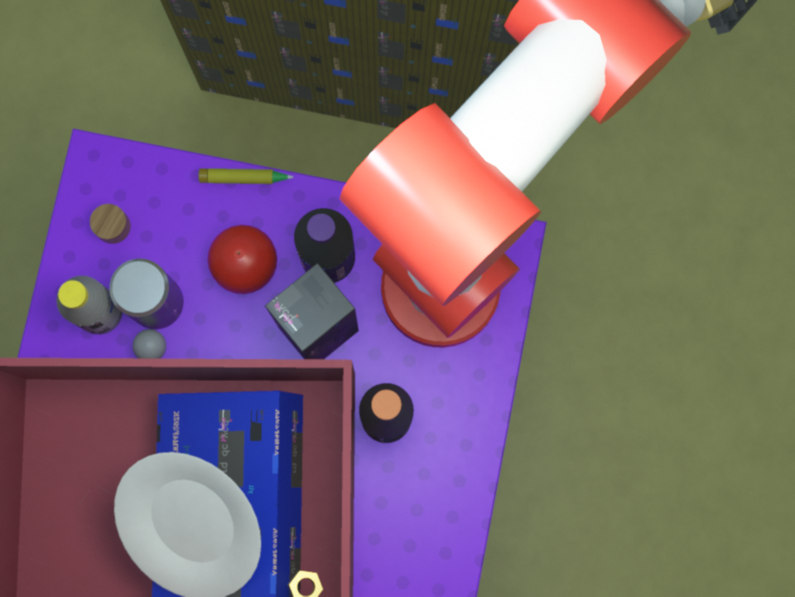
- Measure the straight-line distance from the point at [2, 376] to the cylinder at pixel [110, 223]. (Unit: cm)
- around 23 centimeters
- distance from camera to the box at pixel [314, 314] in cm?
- around 143 centimeters
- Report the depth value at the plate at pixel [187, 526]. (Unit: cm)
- around 149 centimeters
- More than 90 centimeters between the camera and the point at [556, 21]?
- yes
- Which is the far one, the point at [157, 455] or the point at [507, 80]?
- the point at [157, 455]
